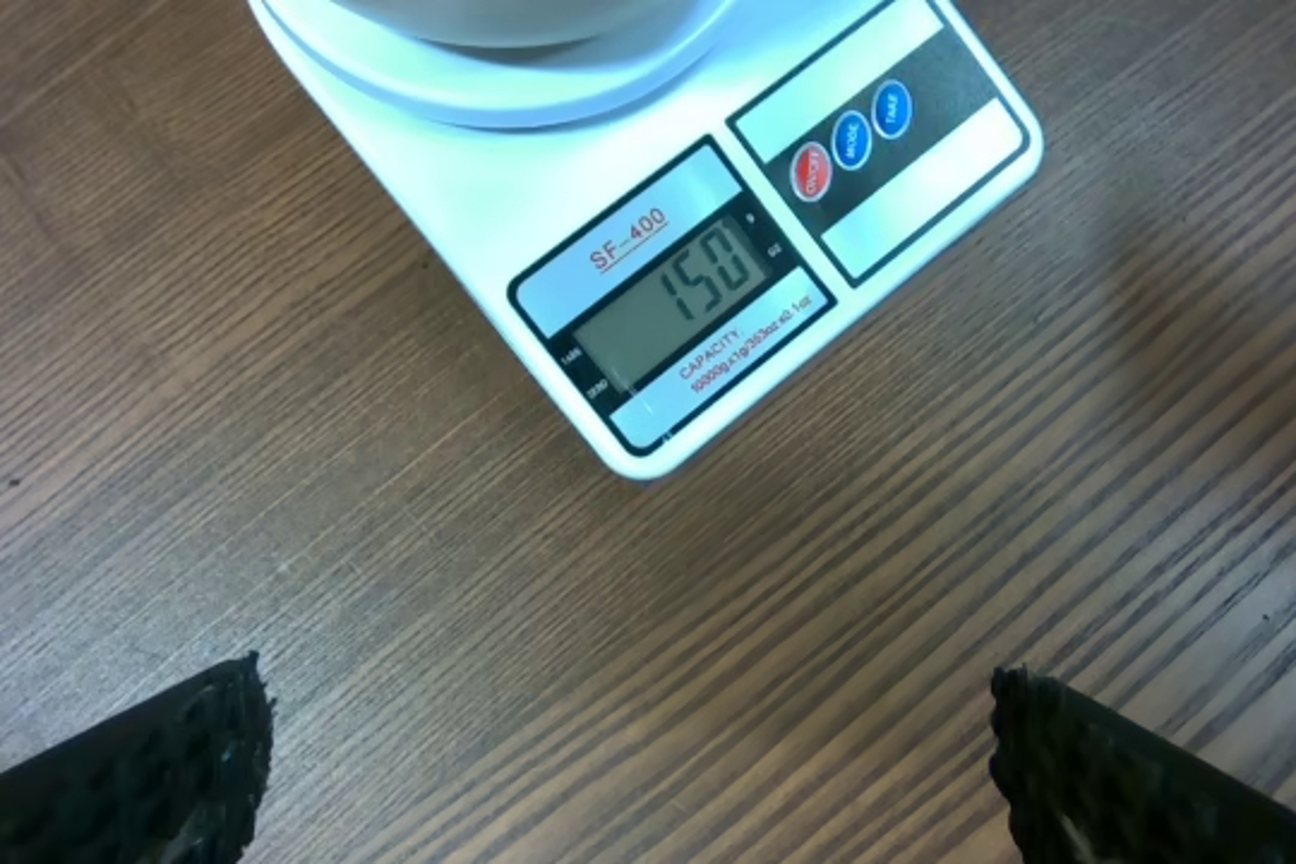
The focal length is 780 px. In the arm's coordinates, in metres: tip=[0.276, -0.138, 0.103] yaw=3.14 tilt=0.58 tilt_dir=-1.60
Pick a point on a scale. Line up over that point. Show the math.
Scale: pixel (889, 145)
Going straight down, the gripper lands at: (641, 614)
Offset right in the picture ≈ 0.065 m
Offset up in the picture ≈ 0.125 m
Picture right, in the arm's axes = (cos(yaw), sin(yaw)) = (cos(3.14), sin(3.14)) = (-1.000, 0.002)
Picture up, in the arm's axes = (-sin(yaw), cos(yaw)) = (-0.002, -1.000)
Move = offset right × picture right + offset up × picture up = 0.065 × (-1.000, 0.002) + 0.125 × (-0.002, -1.000) = (-0.065, -0.125) m
Target = tip + move = (0.276, -0.138) + (-0.065, -0.125) = (0.211, -0.263) m
Distance to move = √((-0.065)² + (-0.125)²) = 0.141 m
Lined up before the move (within 0.02 m)? 0.141 ≥ 0.02, so no
